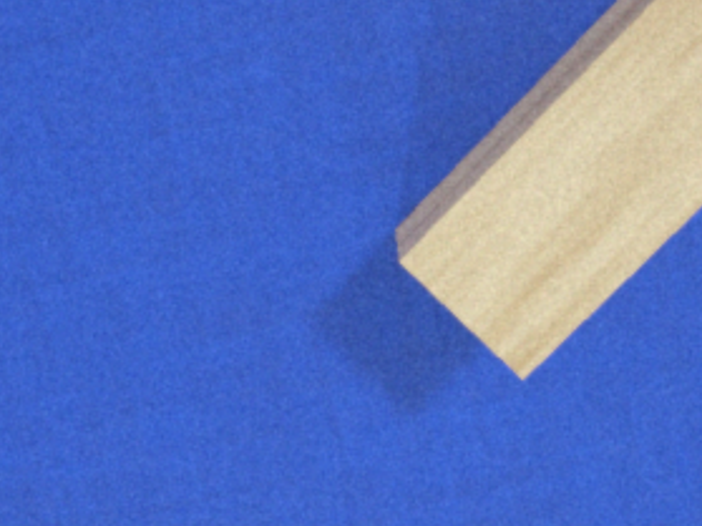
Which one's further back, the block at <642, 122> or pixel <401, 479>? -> Pixel <401, 479> is farther.
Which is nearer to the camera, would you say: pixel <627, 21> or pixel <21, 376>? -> Pixel <627, 21> is the nearer one.
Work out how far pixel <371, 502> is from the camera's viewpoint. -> I'd say 23 cm.
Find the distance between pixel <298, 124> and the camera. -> Close to 22 cm.
